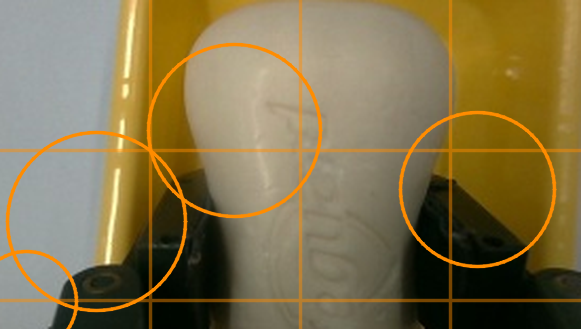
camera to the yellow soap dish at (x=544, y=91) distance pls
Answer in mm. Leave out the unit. 97
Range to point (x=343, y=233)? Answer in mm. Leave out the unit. 68
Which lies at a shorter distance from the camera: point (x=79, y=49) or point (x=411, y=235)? point (x=411, y=235)
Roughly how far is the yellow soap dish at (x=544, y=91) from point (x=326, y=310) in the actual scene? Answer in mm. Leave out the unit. 65
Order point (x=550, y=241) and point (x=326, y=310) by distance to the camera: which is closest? point (x=326, y=310)
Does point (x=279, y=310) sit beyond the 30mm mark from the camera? Yes.
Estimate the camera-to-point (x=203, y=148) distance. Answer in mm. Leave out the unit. 78
